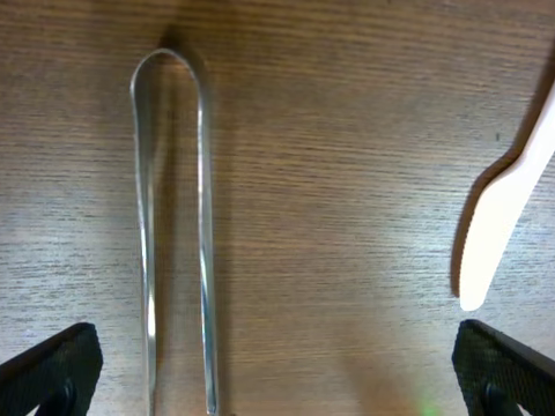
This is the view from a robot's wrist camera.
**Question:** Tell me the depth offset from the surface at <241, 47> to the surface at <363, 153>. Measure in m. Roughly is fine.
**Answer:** 0.02 meters.

